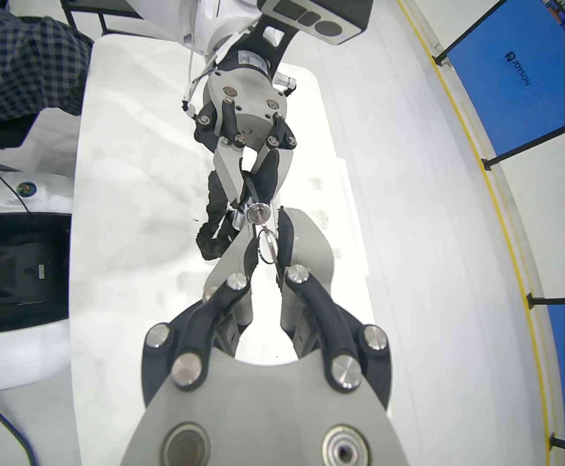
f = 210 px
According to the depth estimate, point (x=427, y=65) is 2264 millimeters from the camera.
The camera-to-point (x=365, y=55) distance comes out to 1857 millimeters.
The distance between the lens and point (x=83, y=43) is 422 millimeters.
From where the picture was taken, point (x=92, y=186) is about 376 millimeters away.
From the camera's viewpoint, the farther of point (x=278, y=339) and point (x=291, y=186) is point (x=291, y=186).
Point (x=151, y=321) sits 360 millimeters from the camera.
